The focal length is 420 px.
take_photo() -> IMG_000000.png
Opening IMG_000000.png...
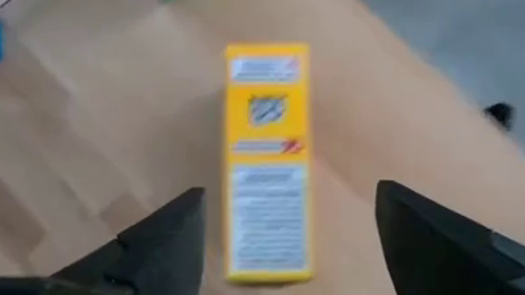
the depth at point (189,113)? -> Close to 283mm.
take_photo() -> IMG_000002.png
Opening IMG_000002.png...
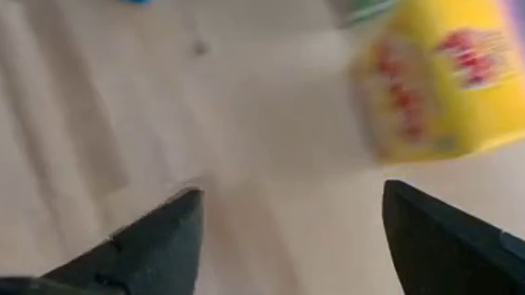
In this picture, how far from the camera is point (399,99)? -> Its depth is about 211mm.
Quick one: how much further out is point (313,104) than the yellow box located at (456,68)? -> Point (313,104) is farther by 123mm.
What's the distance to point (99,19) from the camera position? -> 440mm.
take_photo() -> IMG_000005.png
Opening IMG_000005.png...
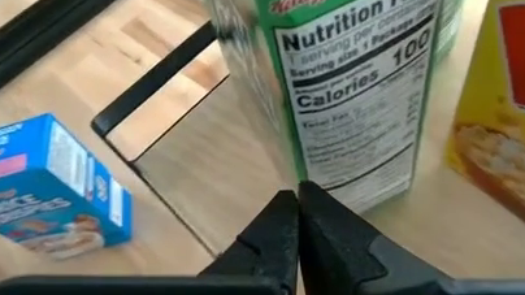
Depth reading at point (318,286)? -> 84mm or so.
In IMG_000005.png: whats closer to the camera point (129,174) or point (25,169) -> Point (25,169) is closer to the camera.
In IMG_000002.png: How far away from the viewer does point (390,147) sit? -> It's 241mm away.
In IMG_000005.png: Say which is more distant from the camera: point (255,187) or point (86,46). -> Point (86,46) sits farther back.
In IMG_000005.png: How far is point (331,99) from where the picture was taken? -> I'd say 104mm.
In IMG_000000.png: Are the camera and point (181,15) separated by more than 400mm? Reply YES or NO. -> NO
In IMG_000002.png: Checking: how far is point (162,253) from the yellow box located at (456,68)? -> Roughly 138mm in a straight line.
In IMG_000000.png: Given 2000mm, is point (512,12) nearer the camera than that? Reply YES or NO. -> YES
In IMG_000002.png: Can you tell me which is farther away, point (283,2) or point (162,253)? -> Point (283,2) is deeper.
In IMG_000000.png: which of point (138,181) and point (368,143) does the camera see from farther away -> Probably point (138,181).
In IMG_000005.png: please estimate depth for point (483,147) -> Roughly 139mm from the viewpoint.
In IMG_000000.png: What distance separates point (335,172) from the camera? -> 280mm from the camera.
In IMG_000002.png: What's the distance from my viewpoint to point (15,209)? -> That's 416mm.
